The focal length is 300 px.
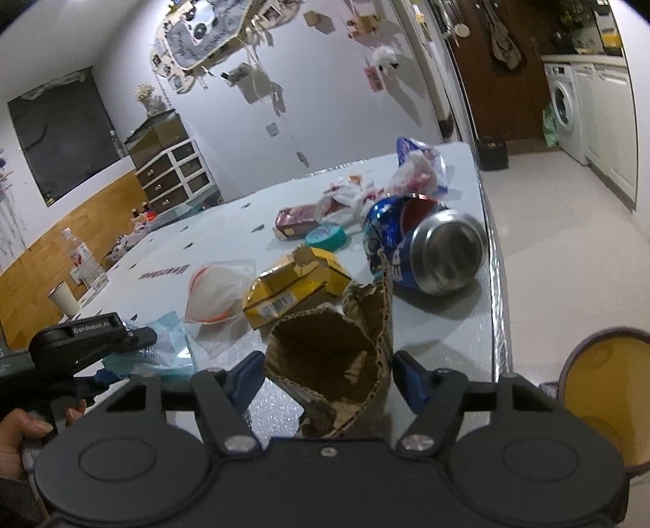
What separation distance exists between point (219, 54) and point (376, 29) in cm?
70.9

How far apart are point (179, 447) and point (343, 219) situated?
344mm

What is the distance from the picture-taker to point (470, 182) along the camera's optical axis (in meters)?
0.36

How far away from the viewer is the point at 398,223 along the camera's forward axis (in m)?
0.25

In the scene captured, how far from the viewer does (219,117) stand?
1228 mm

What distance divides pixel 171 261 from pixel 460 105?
2.81 m

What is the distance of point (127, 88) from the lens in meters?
1.22

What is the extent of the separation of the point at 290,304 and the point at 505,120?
317.6 cm

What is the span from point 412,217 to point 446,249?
65 mm

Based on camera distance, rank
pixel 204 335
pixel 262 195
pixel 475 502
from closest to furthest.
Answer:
pixel 475 502 < pixel 204 335 < pixel 262 195

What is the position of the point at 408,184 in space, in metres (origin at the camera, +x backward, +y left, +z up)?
(-0.266, -0.071, 0.091)

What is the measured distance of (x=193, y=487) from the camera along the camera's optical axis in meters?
0.04

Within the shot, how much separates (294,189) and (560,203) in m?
1.75

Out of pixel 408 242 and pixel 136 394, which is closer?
pixel 136 394

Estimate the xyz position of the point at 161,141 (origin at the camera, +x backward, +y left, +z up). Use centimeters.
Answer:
(-119.5, 83.8, 68.8)

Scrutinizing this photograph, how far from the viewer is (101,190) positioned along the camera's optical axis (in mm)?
1359

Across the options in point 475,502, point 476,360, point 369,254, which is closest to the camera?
point 475,502

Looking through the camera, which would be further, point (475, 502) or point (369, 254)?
point (369, 254)

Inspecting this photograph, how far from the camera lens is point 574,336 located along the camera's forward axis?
0.84 m

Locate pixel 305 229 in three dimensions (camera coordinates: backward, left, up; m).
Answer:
(-0.404, 0.036, 0.070)

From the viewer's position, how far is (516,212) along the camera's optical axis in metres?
1.57

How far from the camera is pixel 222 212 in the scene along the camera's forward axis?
0.78m

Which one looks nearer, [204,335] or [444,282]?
[444,282]
